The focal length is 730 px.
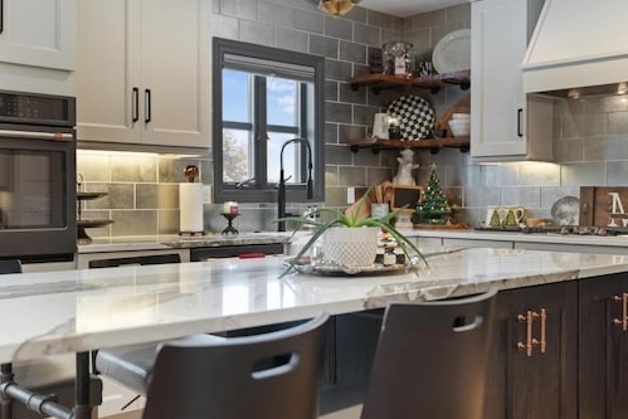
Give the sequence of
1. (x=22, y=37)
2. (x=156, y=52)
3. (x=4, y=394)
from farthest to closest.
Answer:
(x=156, y=52) > (x=22, y=37) > (x=4, y=394)

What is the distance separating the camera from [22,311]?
132 centimetres

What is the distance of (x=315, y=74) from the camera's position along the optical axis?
508 centimetres

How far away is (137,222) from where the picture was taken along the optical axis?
412 centimetres

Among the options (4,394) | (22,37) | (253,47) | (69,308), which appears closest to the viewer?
(69,308)

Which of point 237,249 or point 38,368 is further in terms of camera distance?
point 237,249

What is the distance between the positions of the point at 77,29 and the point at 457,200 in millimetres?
2941

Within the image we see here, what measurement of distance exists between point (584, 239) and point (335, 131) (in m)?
1.94

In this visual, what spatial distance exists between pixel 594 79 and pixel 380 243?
2455 mm

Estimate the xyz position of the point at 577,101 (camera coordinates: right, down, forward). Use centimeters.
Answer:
(166, -68, 466)

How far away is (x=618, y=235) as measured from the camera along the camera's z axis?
3.94m

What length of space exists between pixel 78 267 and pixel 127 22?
1.28 metres

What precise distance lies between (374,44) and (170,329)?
454 cm

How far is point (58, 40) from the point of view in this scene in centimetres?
322

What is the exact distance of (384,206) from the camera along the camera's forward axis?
5.13 meters

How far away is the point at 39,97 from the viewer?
316 centimetres

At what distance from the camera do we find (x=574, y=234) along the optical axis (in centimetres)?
414

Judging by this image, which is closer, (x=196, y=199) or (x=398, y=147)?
(x=196, y=199)

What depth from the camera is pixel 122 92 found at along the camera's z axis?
12.1 ft

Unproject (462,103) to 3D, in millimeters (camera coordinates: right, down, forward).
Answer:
(1050, -748, 5212)

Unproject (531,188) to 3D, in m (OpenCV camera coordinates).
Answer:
(1.44, -0.14, 4.89)

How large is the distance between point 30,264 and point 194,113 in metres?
1.27

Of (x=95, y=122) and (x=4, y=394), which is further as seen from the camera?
(x=95, y=122)
